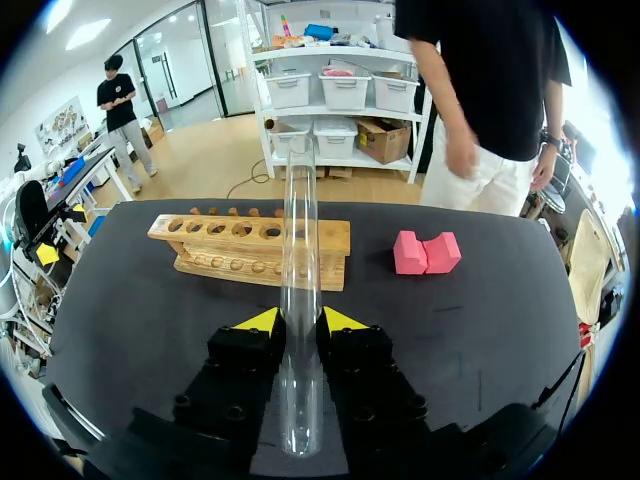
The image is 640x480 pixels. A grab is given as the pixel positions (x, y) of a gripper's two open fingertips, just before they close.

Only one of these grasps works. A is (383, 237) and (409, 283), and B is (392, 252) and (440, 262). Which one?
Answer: A

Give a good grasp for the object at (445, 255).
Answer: [[419, 239], [428, 279]]

